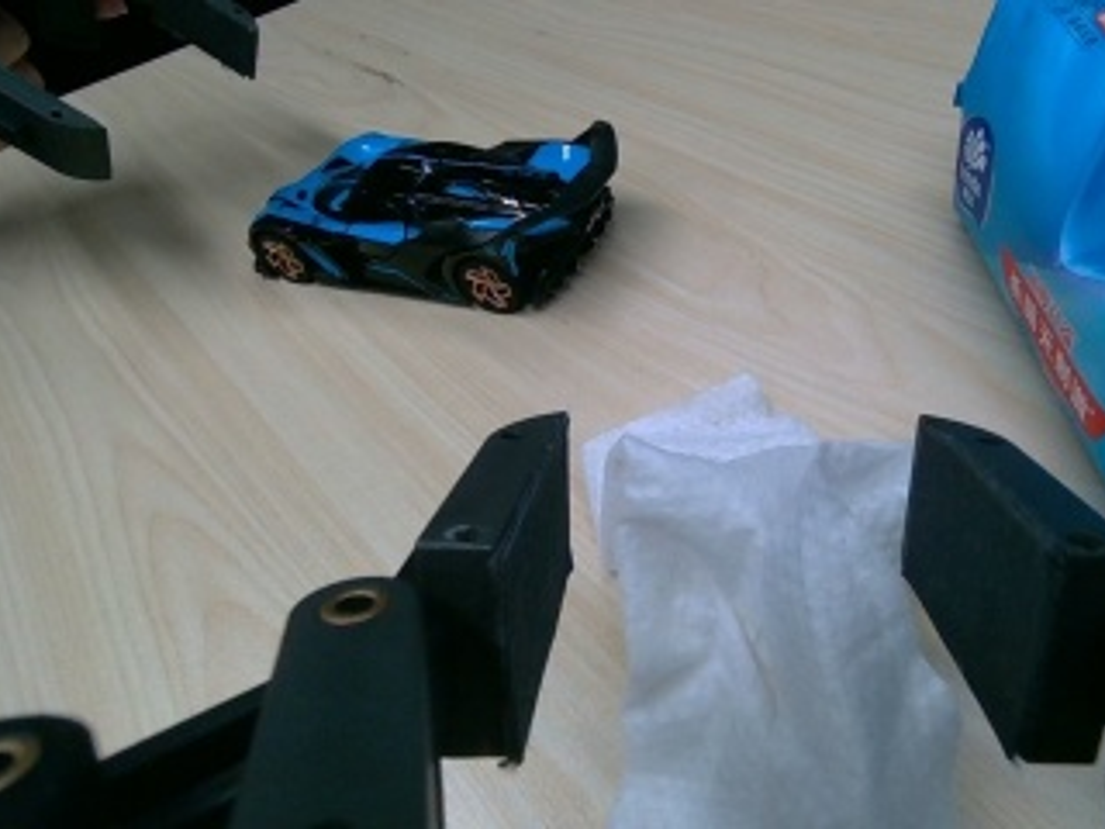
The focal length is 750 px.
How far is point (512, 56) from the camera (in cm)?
39.7
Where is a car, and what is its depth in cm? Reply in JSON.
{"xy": [436, 219], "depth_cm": 24.6}
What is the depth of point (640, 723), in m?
0.137
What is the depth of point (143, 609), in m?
0.189
